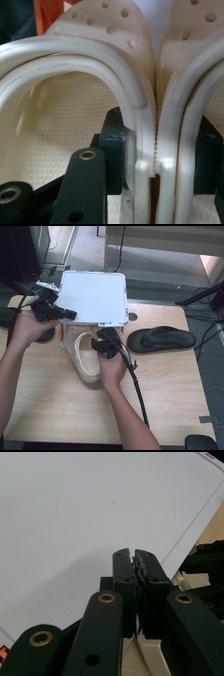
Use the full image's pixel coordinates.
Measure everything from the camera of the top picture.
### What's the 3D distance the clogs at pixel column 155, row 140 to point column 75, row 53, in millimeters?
roughly 48 mm

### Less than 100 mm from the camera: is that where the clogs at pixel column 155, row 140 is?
yes

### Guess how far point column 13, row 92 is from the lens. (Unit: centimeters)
I'd estimate 10.2 cm.

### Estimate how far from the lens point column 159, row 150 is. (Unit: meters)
Somewhere near 0.079 m.

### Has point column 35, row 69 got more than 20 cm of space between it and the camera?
no

